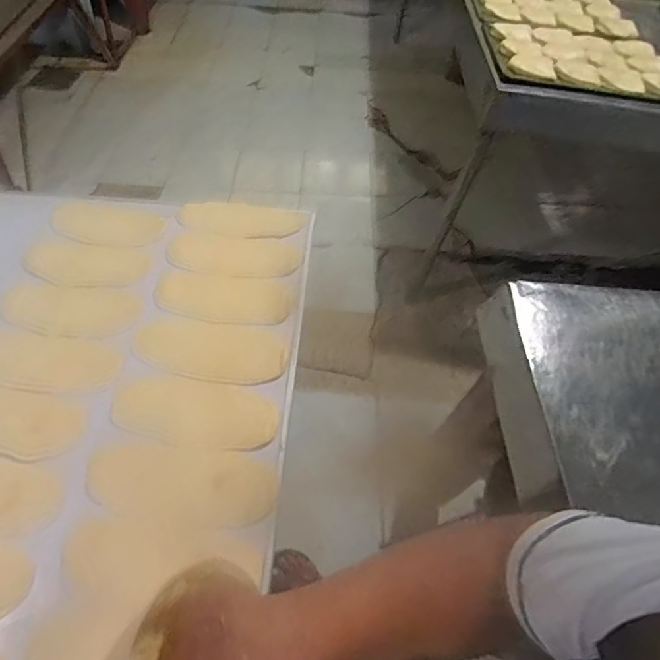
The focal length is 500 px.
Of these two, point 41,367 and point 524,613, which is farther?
point 41,367

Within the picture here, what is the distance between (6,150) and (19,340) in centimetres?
150.1

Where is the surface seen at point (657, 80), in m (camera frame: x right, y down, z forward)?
(0.794, -0.623, 1.275)

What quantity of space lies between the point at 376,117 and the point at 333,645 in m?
2.570

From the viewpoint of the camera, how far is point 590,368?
31.11 inches

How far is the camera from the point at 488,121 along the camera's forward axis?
158.5 centimetres

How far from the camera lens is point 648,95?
1255 mm

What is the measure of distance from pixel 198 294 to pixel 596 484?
606 mm

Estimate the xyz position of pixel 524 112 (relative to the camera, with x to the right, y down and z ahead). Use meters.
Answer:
(0.520, -0.599, 1.372)

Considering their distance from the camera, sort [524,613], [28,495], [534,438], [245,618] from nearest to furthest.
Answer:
[524,613]
[245,618]
[28,495]
[534,438]

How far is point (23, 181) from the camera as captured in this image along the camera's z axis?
1.842 meters

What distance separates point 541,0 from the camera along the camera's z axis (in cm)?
146.8

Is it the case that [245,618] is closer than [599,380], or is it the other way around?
[245,618]

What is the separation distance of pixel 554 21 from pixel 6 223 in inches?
58.82

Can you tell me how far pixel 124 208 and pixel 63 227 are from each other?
116 millimetres

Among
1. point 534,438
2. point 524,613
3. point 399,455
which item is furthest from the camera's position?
point 399,455

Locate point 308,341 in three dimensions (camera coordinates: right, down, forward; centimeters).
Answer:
(-8.5, 3.3, 173.7)

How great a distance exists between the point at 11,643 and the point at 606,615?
0.553m

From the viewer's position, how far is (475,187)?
198.4cm

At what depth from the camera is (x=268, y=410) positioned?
2.292 ft

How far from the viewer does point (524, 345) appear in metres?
0.797

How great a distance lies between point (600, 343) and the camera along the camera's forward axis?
84.6cm

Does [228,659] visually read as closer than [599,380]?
Yes
